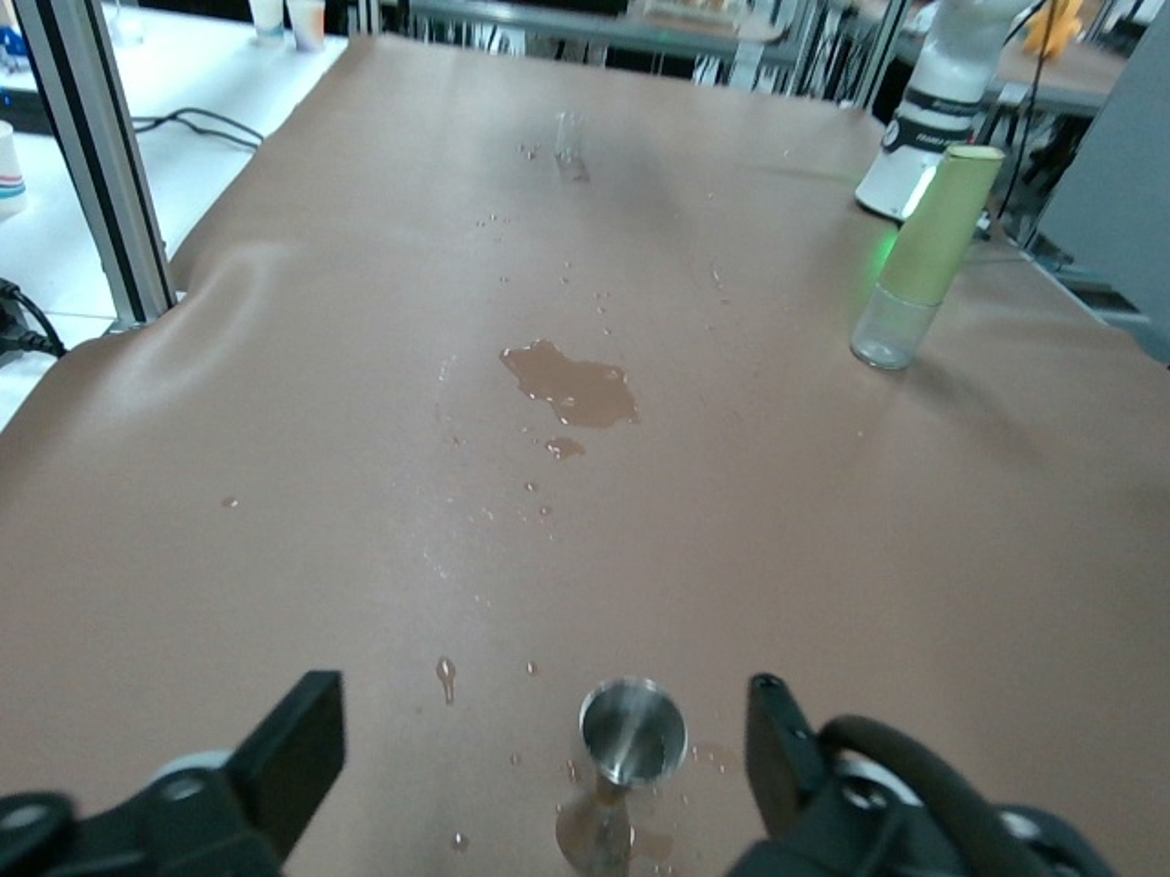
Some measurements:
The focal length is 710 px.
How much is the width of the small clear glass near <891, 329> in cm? 6.9 cm
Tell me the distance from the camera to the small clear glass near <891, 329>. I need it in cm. 77.6 cm
